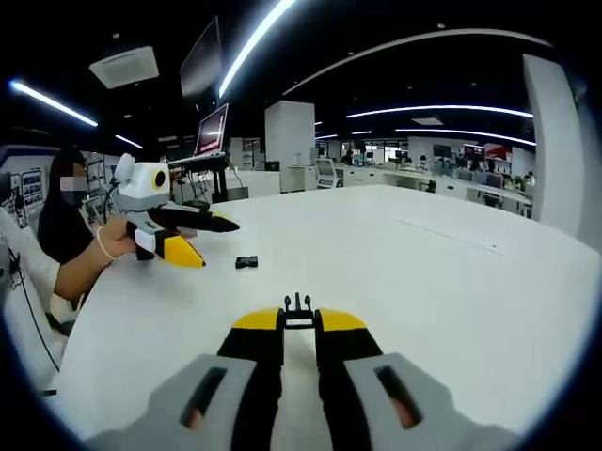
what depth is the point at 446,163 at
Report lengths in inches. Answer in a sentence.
The point at 446,163 lies at roughly 158.4 in from the camera.
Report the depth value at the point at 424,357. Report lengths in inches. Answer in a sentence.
Looking through the camera, the point at 424,357 is about 3.9 in away.
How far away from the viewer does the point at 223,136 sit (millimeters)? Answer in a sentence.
Measured from the camera, the point at 223,136 is 801 mm away.
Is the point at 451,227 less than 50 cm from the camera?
yes
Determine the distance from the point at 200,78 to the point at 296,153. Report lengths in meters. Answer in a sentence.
Between the point at 200,78 and the point at 296,153, the distance is 4.218 m.
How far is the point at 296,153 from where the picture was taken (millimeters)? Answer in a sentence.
In camera coordinates, the point at 296,153 has a depth of 4846 mm.
